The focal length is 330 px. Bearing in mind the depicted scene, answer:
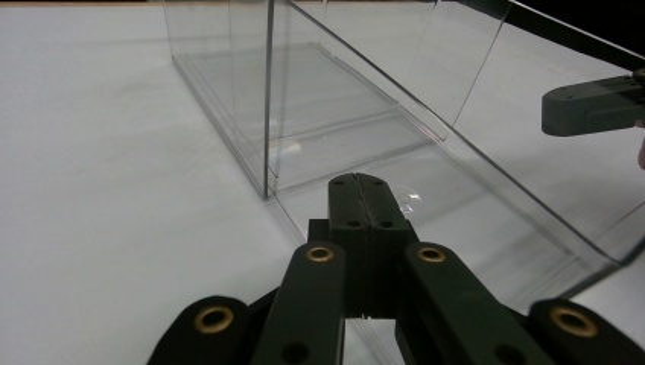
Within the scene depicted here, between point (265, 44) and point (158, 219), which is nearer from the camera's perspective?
point (265, 44)

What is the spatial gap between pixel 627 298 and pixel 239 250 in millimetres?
209

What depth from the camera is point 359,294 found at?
0.081 metres

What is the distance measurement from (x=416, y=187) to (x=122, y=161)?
0.605 feet

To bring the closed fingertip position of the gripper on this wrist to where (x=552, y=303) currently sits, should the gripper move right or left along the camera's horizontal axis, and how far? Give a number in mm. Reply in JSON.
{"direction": "right", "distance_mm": 31}

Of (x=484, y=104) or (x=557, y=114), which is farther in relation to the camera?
(x=484, y=104)

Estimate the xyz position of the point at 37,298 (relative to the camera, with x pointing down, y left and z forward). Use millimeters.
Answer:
(47, 116, 134)

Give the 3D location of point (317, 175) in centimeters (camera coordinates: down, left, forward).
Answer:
(-0.5, 0.4, 21.4)

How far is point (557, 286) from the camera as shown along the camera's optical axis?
0.178 m

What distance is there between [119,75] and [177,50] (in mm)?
50

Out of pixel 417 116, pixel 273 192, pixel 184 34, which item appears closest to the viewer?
pixel 273 192

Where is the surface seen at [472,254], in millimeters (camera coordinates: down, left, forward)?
(40, -84, 185)

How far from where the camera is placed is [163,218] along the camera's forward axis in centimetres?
17.2

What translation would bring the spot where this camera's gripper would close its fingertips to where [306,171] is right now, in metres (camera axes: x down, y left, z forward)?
(-0.015, 0.020, 0.102)

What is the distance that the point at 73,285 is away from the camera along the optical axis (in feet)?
0.459

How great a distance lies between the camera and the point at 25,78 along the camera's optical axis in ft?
0.802

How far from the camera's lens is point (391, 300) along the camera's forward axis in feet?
0.266

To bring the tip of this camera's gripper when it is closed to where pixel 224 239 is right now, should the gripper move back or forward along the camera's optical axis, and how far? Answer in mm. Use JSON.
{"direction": "forward", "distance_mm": 54}

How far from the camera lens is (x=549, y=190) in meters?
0.239

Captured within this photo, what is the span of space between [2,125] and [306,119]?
0.195 m

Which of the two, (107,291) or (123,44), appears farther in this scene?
(123,44)

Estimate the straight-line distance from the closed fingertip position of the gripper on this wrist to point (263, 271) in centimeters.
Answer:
6.8

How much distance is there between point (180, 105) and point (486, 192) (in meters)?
0.231

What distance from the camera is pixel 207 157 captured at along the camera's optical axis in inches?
8.30

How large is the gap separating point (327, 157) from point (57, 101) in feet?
0.641

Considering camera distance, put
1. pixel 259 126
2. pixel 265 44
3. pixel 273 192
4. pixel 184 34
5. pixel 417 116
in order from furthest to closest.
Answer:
1. pixel 417 116
2. pixel 184 34
3. pixel 273 192
4. pixel 259 126
5. pixel 265 44

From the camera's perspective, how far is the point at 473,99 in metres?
0.334
